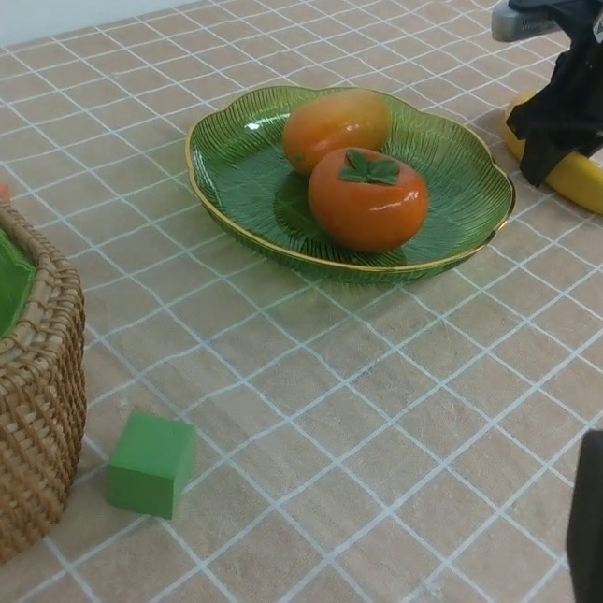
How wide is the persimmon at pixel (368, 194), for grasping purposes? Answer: roughly 0.088 meters
